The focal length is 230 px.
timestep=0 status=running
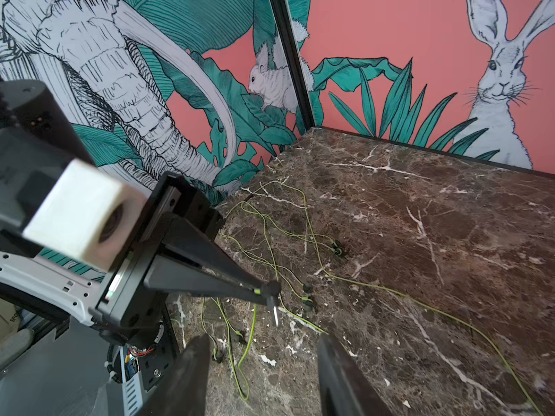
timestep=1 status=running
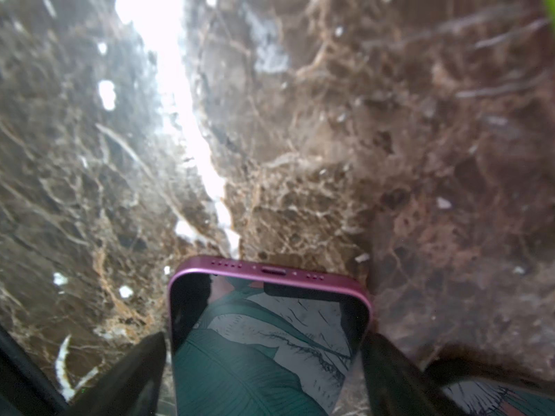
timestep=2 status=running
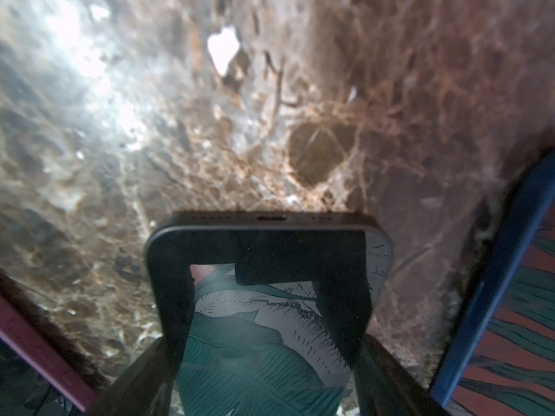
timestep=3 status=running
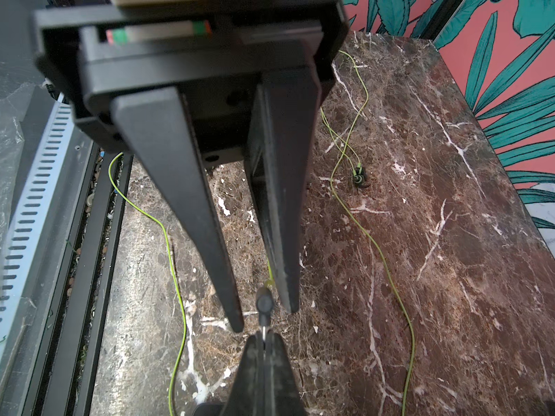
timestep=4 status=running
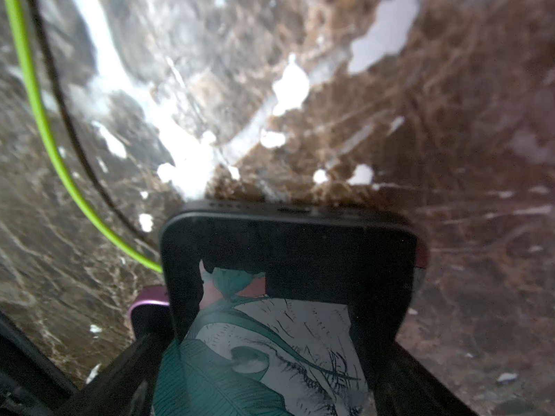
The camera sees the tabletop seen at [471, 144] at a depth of 5.9cm.
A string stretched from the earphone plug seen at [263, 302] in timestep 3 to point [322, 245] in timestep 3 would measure 27.7cm.
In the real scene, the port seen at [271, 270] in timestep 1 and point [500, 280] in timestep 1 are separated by 7.7cm, point to point.
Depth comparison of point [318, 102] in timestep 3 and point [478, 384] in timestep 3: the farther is point [478, 384] in timestep 3.
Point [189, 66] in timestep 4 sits 5.2cm from the camera.
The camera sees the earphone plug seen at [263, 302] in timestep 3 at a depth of 8.8cm.
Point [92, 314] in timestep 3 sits 25.9cm from the camera.
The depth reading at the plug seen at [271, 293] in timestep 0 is 15.0cm.
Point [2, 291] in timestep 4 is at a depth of 9.3cm.
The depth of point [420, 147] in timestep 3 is 49.0cm.
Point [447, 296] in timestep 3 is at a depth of 36.5cm.
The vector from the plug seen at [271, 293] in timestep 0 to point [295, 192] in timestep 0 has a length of 52.2cm.
